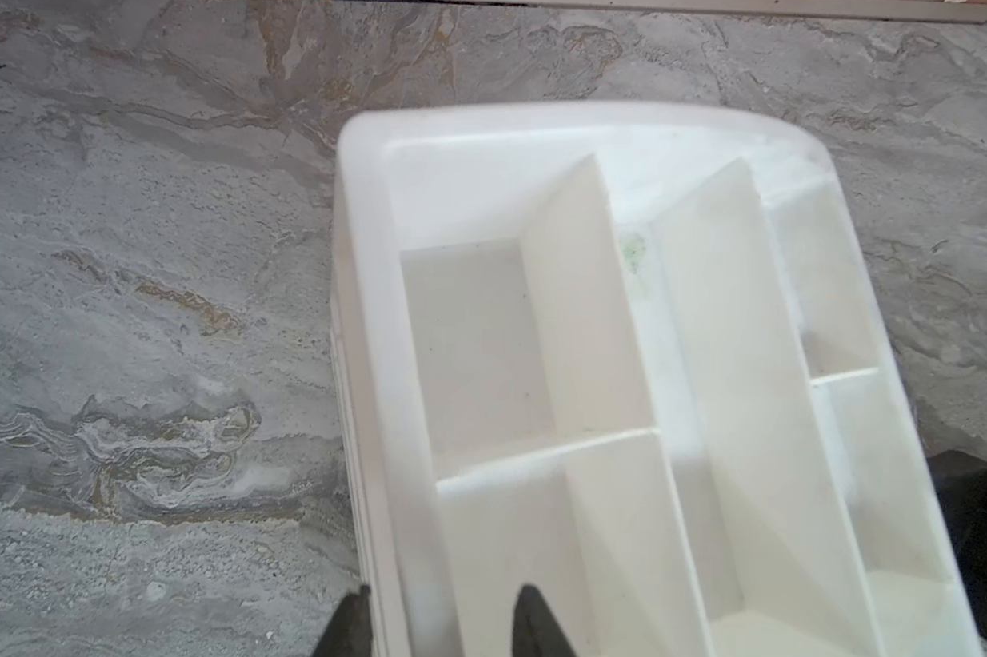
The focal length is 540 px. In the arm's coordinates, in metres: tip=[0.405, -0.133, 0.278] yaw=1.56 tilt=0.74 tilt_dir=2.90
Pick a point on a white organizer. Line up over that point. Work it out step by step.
White organizer: pixel (627, 424)
Going straight down, the gripper lands at: (441, 612)
Gap right in the image ~ 0.062 m
Gap up in the image ~ 0.032 m
Image right, in the arm's axes = (cos(yaw), sin(yaw)) = (cos(1.56), sin(1.56)) = (0.011, 1.000)
Image up, in the arm's axes = (-sin(yaw), cos(yaw)) = (-1.000, 0.011)
Move = gap right * image right + gap up * image up = 0.062 * (0.011, 1.000) + 0.032 * (-1.000, 0.011) = (-0.031, 0.062) m
Target = tip + move = (0.405, -0.133) + (-0.031, 0.062) = (0.374, -0.071) m
Length of the move = sqrt((-0.031)**2 + 0.062**2) = 0.069 m
Already lined up (within 0.02 m)? 0.069 >= 0.02, so no
